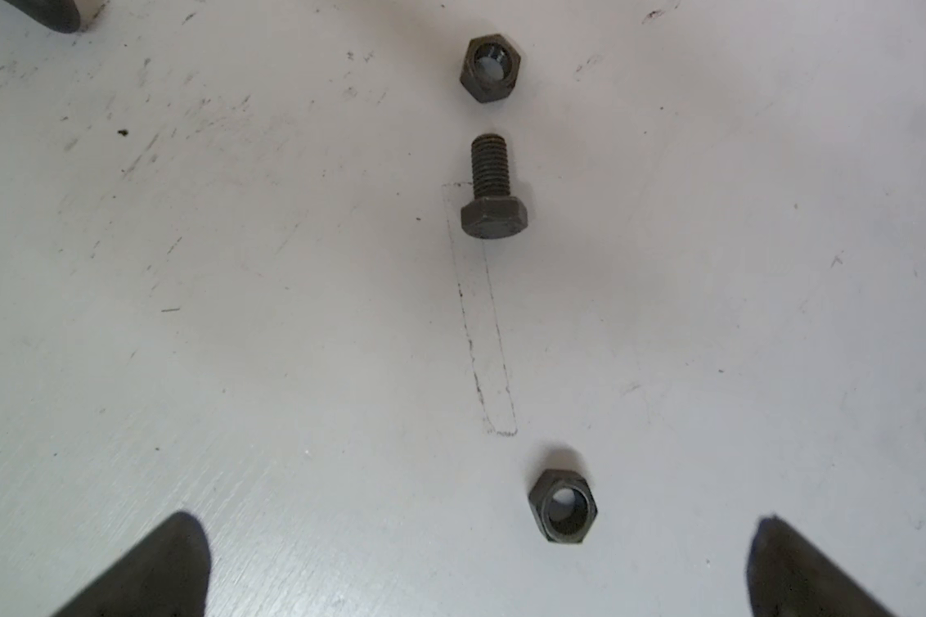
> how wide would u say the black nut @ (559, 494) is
Maybe 22 millimeters.
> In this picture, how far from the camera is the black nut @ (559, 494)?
Close to 197 millimeters.
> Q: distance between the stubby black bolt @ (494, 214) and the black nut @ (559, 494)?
Around 97 millimeters, point to point.
